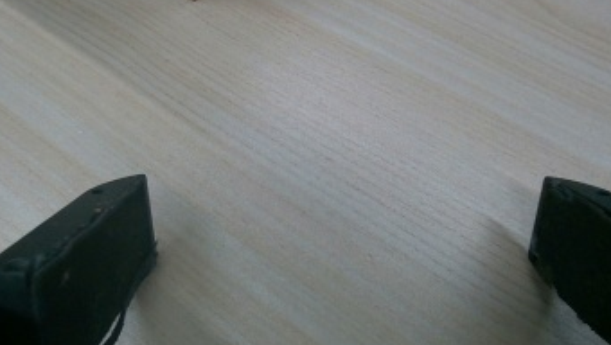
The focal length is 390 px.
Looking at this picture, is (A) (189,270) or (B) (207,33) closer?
(A) (189,270)

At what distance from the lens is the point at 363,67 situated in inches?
4.86

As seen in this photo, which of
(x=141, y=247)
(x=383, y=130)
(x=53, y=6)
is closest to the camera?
(x=141, y=247)

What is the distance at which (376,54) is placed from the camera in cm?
12.6

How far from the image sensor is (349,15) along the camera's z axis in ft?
0.438

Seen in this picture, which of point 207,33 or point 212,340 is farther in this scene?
point 207,33

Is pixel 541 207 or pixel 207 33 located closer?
pixel 541 207

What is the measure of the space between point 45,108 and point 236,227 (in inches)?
2.81

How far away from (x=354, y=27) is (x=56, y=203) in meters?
0.105

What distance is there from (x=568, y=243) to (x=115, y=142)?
0.373 ft

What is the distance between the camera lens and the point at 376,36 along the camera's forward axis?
12.9cm

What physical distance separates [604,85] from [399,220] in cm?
8.2

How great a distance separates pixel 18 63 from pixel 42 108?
2.2 cm

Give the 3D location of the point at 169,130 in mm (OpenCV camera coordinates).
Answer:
(-40, -12, 114)

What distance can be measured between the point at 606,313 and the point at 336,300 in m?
0.052

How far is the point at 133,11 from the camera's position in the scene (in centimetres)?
13.5

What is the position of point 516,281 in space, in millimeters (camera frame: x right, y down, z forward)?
(51, 26, 95)

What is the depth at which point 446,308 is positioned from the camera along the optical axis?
9.2cm

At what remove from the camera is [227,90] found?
0.120 metres

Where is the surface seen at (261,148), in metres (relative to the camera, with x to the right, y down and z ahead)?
(-0.012, -0.007, 0.111)

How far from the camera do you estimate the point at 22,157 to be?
4.35 inches

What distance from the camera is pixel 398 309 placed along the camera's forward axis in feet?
0.303

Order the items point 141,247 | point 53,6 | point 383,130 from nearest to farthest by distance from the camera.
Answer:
point 141,247 < point 383,130 < point 53,6
